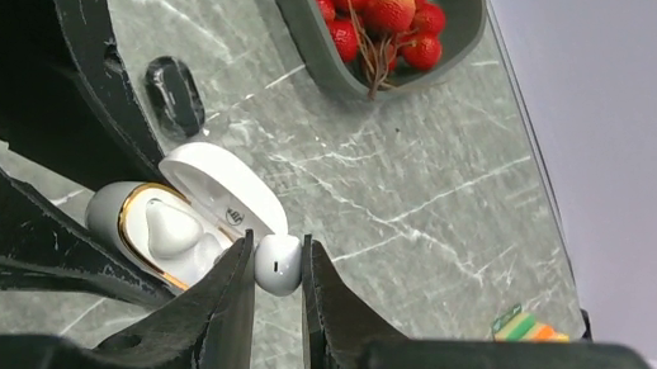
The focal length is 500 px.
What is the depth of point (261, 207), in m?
0.156
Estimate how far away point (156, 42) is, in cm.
40.8
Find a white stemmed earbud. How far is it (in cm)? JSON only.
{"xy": [278, 255], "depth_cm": 14.2}
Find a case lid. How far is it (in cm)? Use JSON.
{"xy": [225, 190], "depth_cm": 14.8}
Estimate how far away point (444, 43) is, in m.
0.575
